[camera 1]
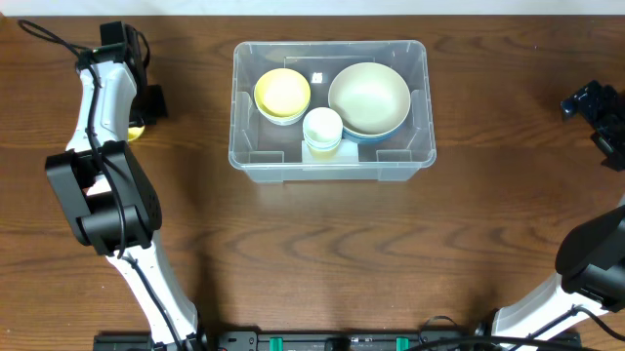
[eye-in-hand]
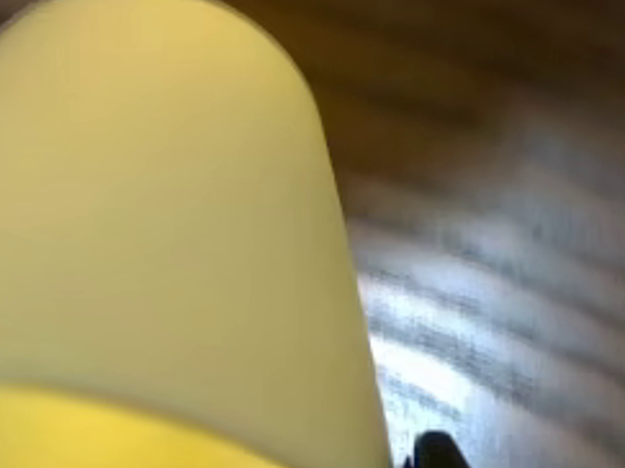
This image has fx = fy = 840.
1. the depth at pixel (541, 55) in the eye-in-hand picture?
137 mm
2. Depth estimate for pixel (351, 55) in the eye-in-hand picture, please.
146 mm
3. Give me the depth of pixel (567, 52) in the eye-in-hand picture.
136 mm
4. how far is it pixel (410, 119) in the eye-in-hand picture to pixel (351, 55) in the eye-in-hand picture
15 mm
